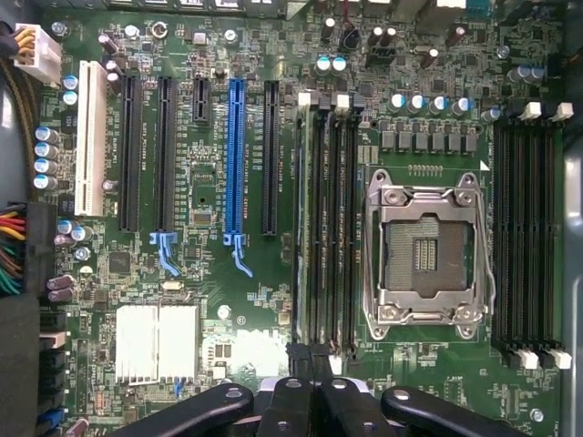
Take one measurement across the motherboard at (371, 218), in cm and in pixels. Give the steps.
Actual size: about 30.2 cm
Opposite edges: (59, 218), (557, 218)
Size in the image = 557 - 59 = 498 px
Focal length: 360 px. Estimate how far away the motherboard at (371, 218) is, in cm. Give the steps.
Depth = focal length * actual size / size in the image = 360 * 30.2 / 498 = 21.8 cm
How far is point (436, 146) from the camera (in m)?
0.21
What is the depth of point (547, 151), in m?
0.22
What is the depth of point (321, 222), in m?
0.21
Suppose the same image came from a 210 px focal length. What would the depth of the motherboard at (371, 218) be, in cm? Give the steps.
Depth = focal length * actual size / size in the image = 210 * 30.2 / 498 = 12.7 cm
